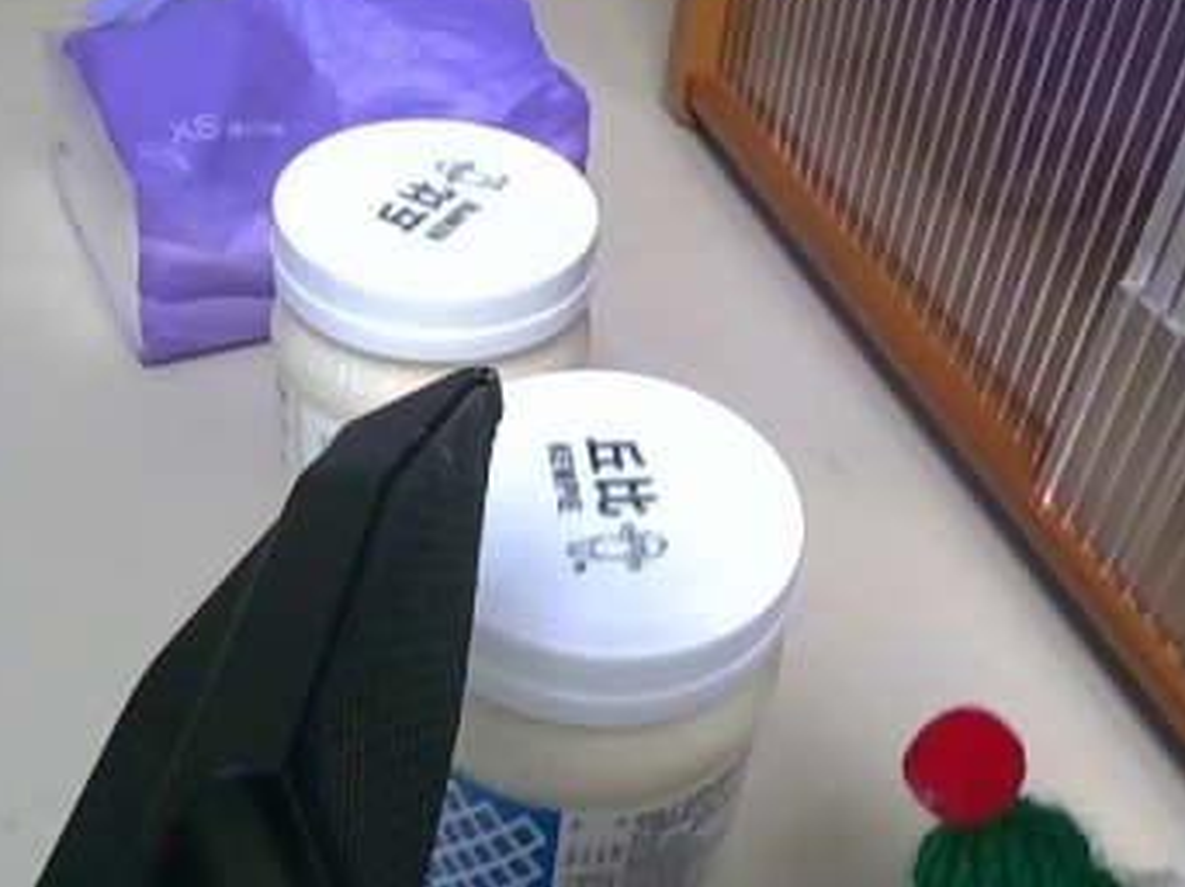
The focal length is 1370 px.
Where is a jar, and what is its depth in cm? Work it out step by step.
Location: (434, 247)
Endpoints: (278, 296), (587, 296)
Apparent size = 587 - 278 = 309 px
Actual size ≈ 4.9 cm
Distance = focal length × actual size / apparent size = 1370 × 4.9 / 309 = 21.7 cm
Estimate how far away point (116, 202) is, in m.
0.35
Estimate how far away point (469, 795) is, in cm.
18.3
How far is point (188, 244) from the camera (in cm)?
29.2
